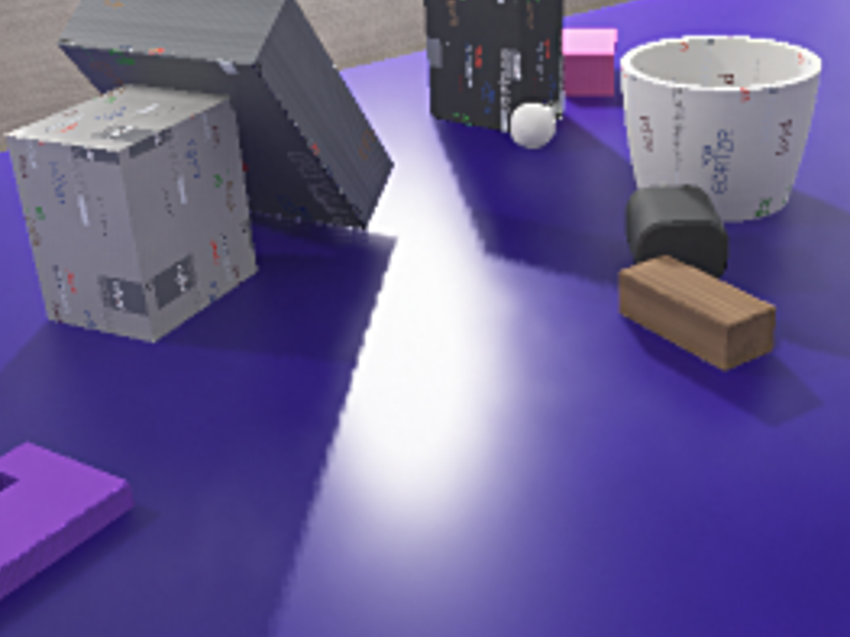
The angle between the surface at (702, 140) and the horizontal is 83 degrees.
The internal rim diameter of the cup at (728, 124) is 9 centimetres.
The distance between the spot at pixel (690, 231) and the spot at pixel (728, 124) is 8 centimetres.
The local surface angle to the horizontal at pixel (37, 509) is 0 degrees.
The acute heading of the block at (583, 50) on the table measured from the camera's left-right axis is 82 degrees.
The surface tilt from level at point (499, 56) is 90 degrees.
